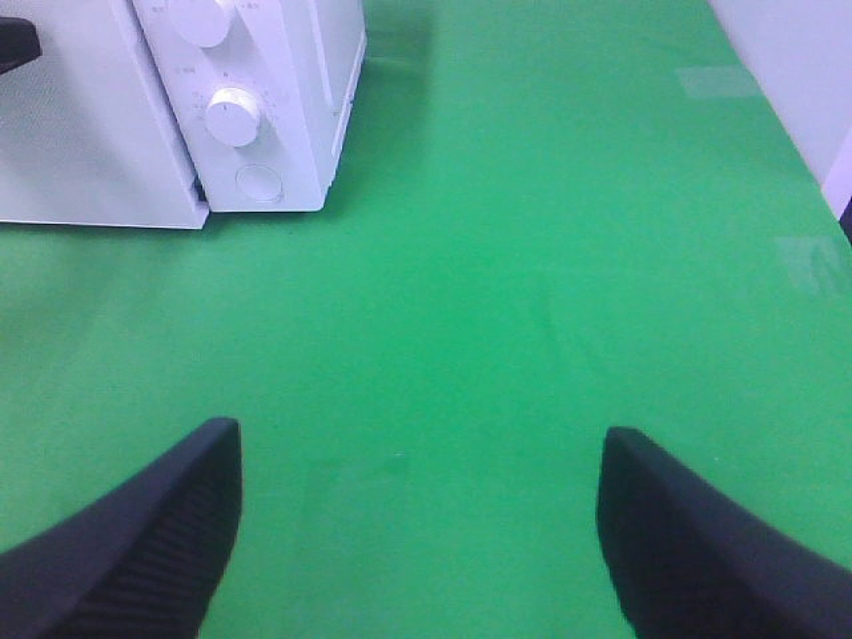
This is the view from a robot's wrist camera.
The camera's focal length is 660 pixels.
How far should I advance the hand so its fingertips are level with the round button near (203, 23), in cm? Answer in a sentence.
The fingertips would draw level with the round button near (203, 23) after a forward move of 33.7 centimeters.
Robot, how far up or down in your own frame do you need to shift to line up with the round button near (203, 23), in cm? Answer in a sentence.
Viewed through the wrist-mounted camera, the round button near (203, 23) is displaced vertically from the gripper's boresight by 8.1 centimeters up.
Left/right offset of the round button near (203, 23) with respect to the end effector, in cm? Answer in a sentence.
To line the gripper up with the round button near (203, 23), it needs to move 12.8 centimeters left.
